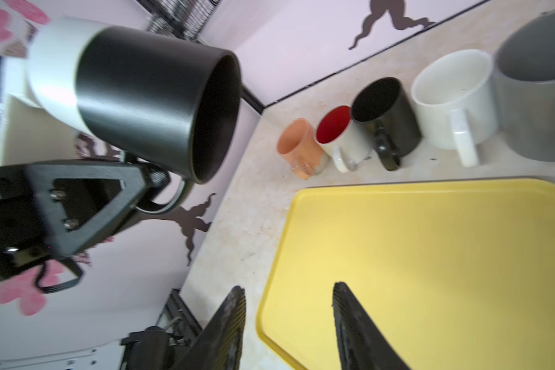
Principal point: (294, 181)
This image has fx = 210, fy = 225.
position of the cream-and-orange mug wrt camera, x right, y down, z forward, units cm?
Answer: (4.9, -2.5, 42.5)
